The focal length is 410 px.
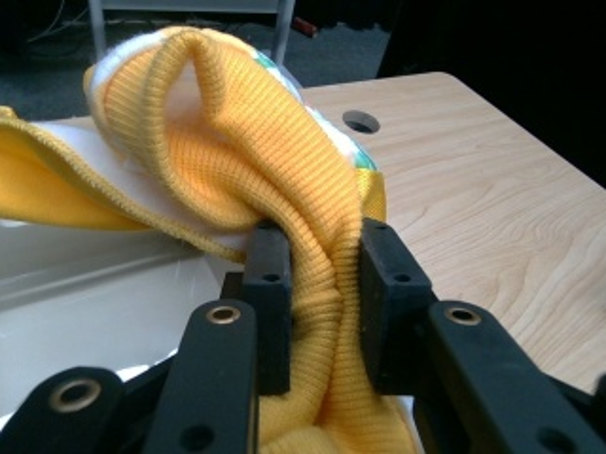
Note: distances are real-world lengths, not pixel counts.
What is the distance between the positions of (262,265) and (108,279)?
0.822 feet

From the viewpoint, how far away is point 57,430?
0.160ft

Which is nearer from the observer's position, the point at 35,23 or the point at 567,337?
the point at 567,337

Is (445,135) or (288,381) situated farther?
(445,135)

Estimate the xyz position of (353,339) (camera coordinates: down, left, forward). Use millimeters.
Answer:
(25, -11, 92)

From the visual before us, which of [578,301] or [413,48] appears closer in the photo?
[578,301]

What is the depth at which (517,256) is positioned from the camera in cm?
42.3

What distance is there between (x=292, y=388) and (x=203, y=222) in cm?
4.8

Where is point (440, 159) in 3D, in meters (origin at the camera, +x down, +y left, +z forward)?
(-0.081, -0.165, 0.507)

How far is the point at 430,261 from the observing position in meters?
0.388

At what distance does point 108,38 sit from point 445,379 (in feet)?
6.465

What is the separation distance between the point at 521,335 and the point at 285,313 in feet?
1.131

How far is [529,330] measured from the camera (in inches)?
14.31

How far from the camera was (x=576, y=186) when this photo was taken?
1.767 ft

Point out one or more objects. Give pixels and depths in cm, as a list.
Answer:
- white tub (19,313): 26.1 cm
- yellow knitted cloth (256,159): 9.3 cm

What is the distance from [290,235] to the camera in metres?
0.097

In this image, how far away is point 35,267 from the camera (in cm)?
27.2

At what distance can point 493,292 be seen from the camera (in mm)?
382
